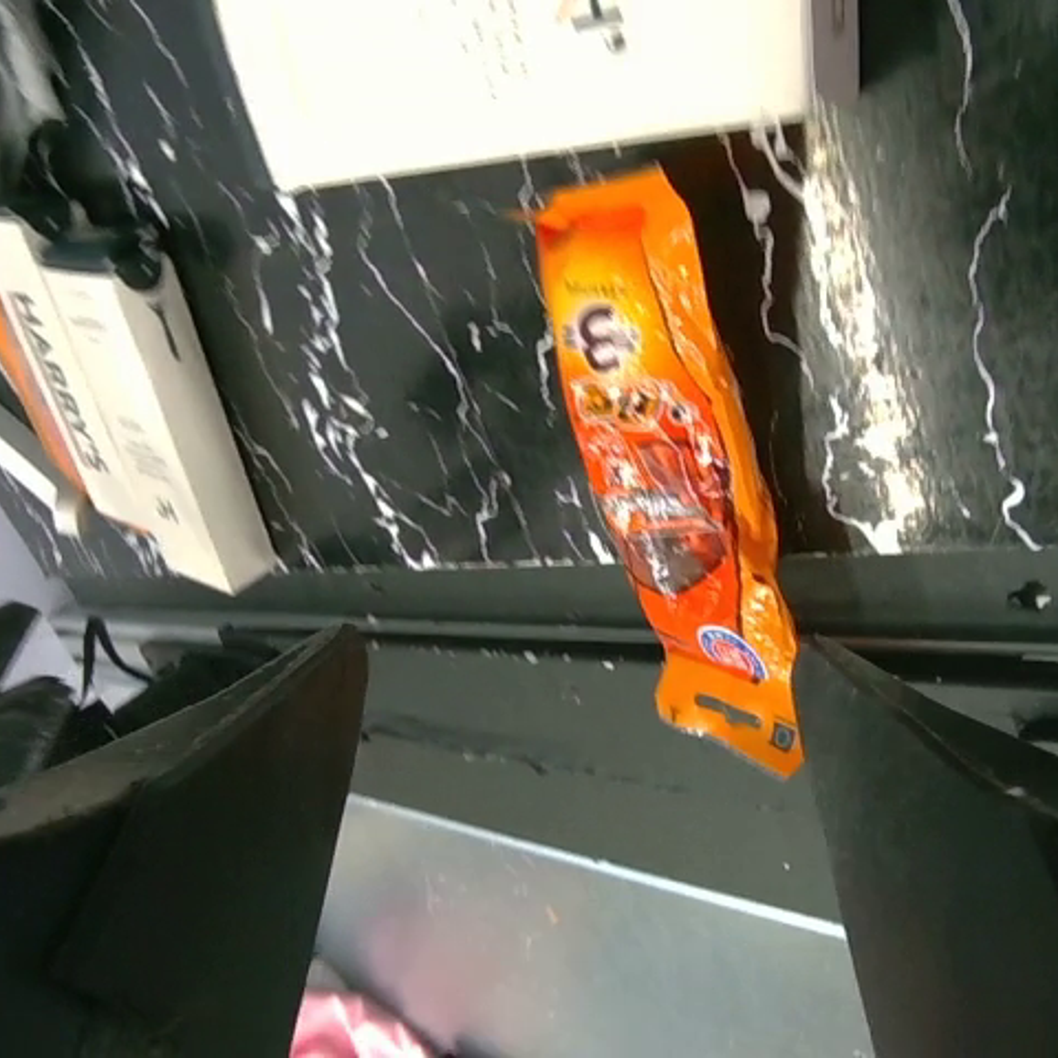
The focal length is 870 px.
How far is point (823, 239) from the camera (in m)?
0.21
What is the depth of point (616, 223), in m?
0.21
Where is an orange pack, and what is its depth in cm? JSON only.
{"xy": [646, 373], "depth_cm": 22.9}
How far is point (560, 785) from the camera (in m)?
0.40
